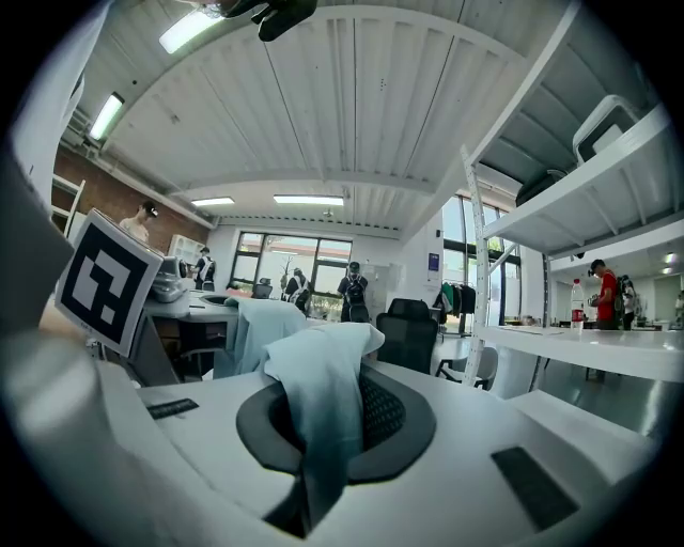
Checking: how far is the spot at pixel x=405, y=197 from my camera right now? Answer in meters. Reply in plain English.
Its depth is about 2.54 m.

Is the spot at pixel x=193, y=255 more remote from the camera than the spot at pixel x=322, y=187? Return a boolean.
true

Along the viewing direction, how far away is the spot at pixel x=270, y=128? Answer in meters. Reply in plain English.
1.44 m, roughly.

